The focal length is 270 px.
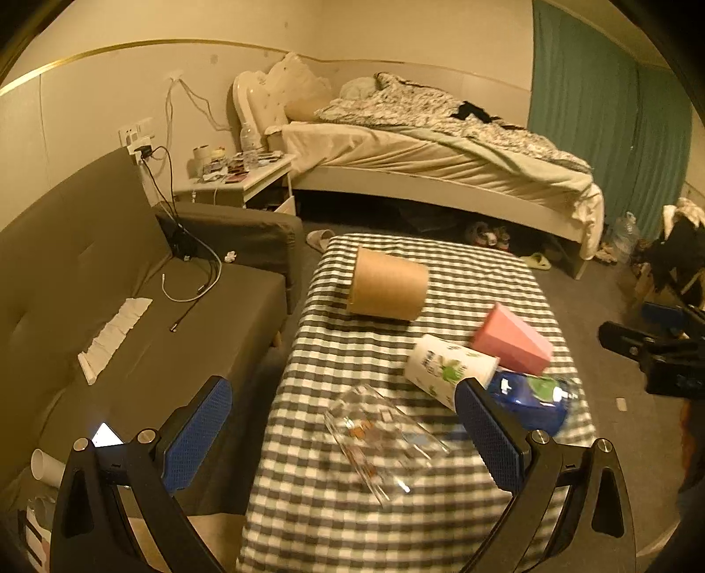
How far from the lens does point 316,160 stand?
1.266 metres

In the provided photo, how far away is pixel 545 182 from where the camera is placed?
96.5 cm

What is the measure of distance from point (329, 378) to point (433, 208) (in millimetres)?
1547

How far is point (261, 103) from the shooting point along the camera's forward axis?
1154 millimetres

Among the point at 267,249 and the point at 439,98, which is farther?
the point at 439,98

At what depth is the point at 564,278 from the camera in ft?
4.094

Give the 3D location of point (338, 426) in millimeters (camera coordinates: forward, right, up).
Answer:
(247, -3, -121)

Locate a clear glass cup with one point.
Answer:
(381, 437)

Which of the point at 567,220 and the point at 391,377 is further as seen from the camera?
the point at 567,220

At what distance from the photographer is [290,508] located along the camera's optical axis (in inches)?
7.31

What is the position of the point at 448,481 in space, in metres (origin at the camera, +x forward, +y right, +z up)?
(0.201, 0.100, -0.169)

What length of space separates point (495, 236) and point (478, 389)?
5.000 ft

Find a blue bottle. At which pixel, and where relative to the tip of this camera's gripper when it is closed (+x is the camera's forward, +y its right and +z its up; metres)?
[531,399], offset (0.062, 0.174, -0.054)

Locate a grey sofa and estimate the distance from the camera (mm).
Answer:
(110, 309), 603 mm

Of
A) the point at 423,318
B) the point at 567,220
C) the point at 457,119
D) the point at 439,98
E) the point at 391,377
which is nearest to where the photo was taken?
the point at 391,377

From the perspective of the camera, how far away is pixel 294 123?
128.8 cm

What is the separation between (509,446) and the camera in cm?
6.4

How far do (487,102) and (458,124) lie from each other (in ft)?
4.583

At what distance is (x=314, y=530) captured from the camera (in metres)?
0.171

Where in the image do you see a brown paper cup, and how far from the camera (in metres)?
[387, 284], 0.299 metres

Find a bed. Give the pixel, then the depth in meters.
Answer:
(441,154), 1.106 meters

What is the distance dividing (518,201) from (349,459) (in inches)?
56.03

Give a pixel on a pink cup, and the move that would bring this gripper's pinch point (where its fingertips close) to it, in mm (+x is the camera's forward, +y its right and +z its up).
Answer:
[513, 340], offset (125, 190, -8)
